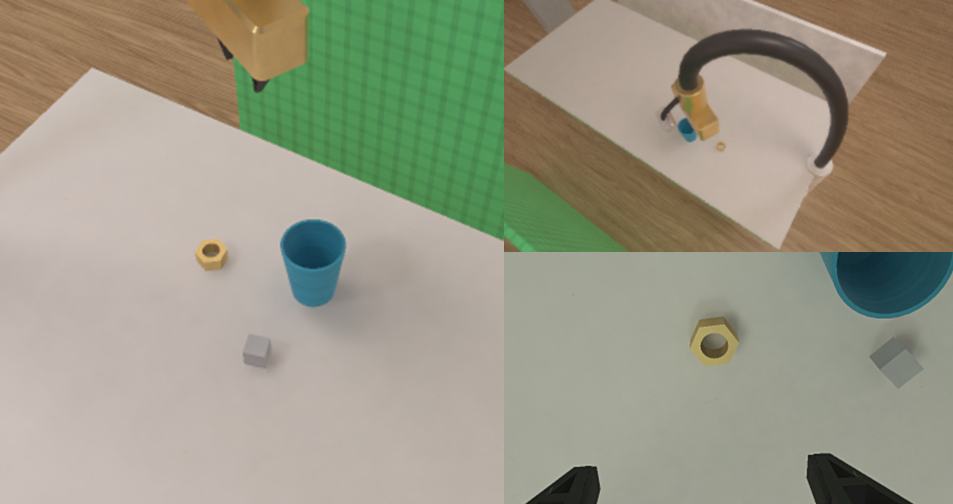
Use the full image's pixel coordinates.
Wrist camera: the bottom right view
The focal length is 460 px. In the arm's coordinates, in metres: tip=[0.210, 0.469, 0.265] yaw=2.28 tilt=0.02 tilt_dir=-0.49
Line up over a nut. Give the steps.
Nut: pixel (718, 353)
Going straight down, the gripper lands at: (699, 254)
Offset right in the picture ≈ 0.011 m
Offset up in the picture ≈ -0.075 m
Picture right, in the arm's axes = (cos(yaw), sin(yaw)) = (cos(2.28), sin(2.28)) = (-0.651, 0.759)
Picture up, in the arm's axes = (-sin(yaw), cos(yaw)) = (-0.759, -0.651)
Move = offset right × picture right + offset up × picture up = 0.011 × (-0.651, 0.759) + (-0.075) × (-0.759, -0.651) = (0.050, 0.057) m
Goal = tip + move = (0.210, 0.469) + (0.050, 0.057) = (0.260, 0.526) m
Distance to move = √(0.050² + 0.057²) = 0.076 m
Lined up already (within 0.02 m)? 0.076 ≥ 0.02, so no
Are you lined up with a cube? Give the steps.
Cube: pixel (895, 362)
Going straight down, the gripper lands at: (699, 254)
Offset right in the picture ≈ 0.142 m
Offset up in the picture ≈ -0.081 m
Picture right, in the arm's axes = (cos(yaw), sin(yaw)) = (cos(2.28), sin(2.28)) = (-0.651, 0.759)
Picture up, in the arm's axes = (-sin(yaw), cos(yaw)) = (-0.759, -0.651)
Move = offset right × picture right + offset up × picture up = 0.142 × (-0.651, 0.759) + (-0.081) × (-0.759, -0.651) = (-0.031, 0.161) m
Goal = tip + move = (0.210, 0.469) + (-0.031, 0.161) = (0.179, 0.630) m
Distance to move = √((-0.031)² + 0.161²) = 0.164 m
Lined up (within 0.02 m)? 0.164 ≥ 0.02, so no
